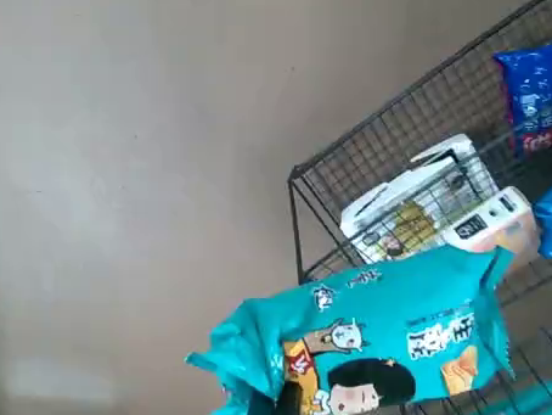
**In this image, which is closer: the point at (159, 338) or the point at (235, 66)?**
the point at (235, 66)

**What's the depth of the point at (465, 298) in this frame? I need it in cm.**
14.5 cm

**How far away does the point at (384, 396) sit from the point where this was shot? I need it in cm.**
14.1 cm

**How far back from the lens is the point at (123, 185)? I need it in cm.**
58.0 cm

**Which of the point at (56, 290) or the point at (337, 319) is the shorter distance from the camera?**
the point at (337, 319)

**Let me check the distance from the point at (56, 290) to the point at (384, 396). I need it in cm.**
59.1 cm

